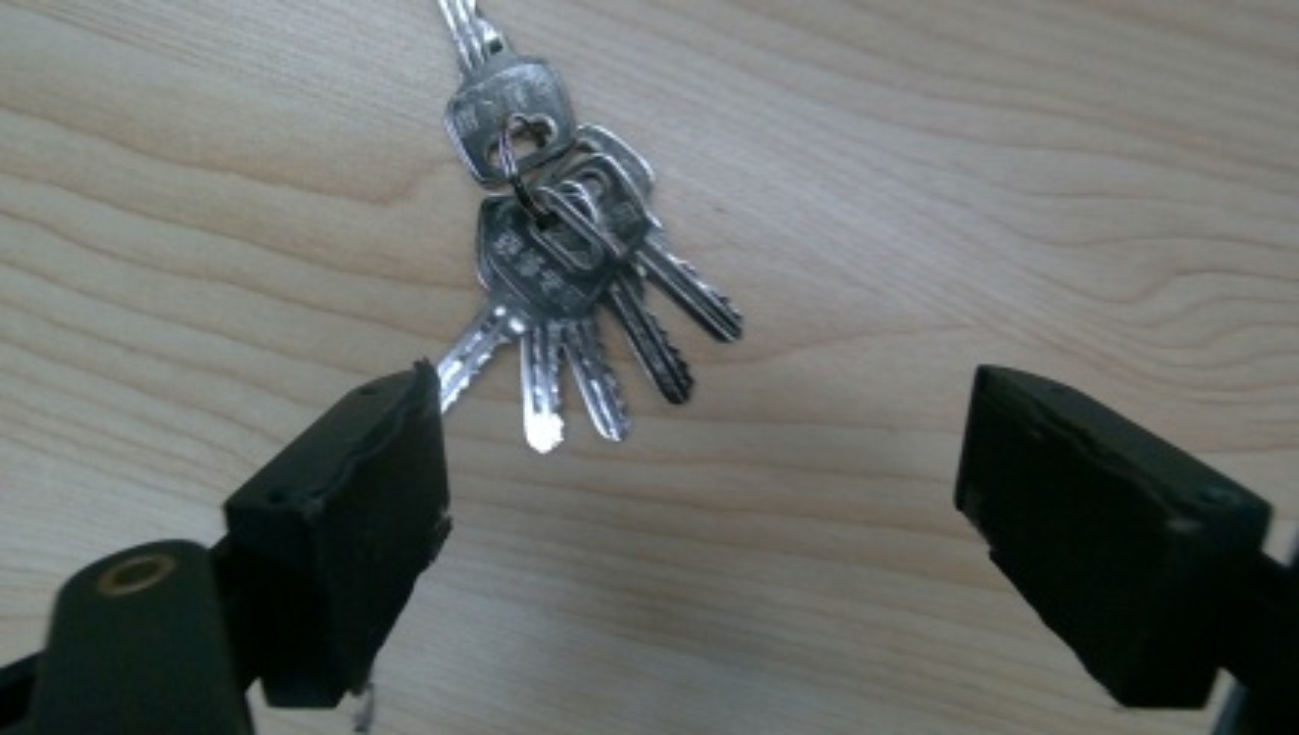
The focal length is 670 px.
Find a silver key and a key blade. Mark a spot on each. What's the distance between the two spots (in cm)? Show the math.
Silver key: pixel (513, 84), depth ≈ 13.0 cm
Key blade: pixel (583, 347), depth ≈ 13.5 cm
Gap across the image ≈ 5.3 cm
Depth gap = 13.5 - 13.0 = 0.5 cm
Straight-line distance = √(gap across the image² + depth gap²) = √(5.3² + 0.5²) = 5.3 cm
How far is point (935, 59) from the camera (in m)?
0.133
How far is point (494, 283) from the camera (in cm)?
13.3
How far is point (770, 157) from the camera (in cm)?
13.4
